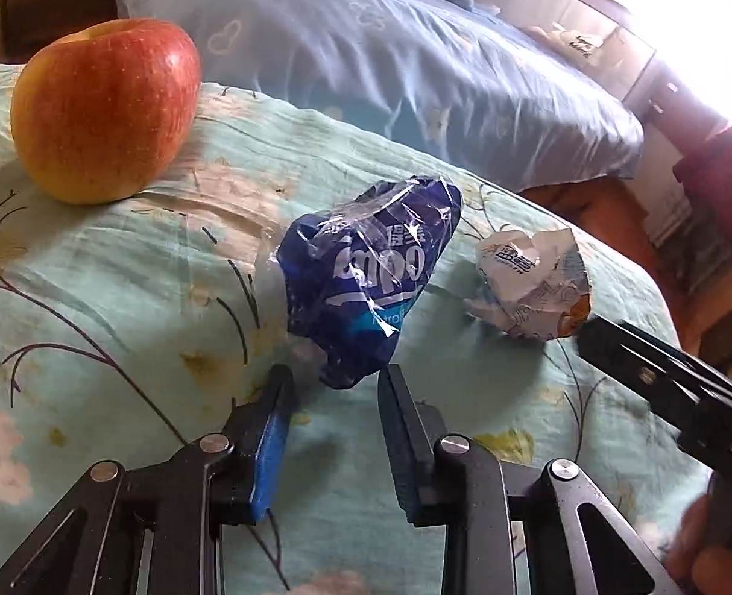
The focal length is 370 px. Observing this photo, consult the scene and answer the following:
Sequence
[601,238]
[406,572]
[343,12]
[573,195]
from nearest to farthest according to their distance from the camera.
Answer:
[406,572]
[343,12]
[573,195]
[601,238]

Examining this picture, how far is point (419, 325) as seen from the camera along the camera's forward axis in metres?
0.158

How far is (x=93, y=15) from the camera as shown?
0.986 metres

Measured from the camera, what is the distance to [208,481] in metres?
0.067

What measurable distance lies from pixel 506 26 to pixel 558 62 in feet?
1.313

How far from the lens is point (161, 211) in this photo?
141mm

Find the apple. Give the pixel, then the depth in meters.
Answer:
[106, 107], 0.091 meters

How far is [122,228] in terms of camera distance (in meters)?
0.129

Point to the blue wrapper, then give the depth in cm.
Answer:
[369,280], 10.3 cm

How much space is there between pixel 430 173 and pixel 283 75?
141 mm

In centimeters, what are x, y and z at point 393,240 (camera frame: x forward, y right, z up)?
(11.3, 0.8, 1.7)

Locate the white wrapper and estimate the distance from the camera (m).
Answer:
(526, 285), 0.153 m

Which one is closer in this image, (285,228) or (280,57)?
(285,228)

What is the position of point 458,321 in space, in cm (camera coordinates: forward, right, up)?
(16.7, 4.2, -1.1)

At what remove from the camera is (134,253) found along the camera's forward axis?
12.6cm

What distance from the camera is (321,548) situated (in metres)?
0.097

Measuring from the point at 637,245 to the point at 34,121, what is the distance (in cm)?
225.6

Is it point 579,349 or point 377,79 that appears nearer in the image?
point 579,349

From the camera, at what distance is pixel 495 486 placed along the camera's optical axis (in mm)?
68
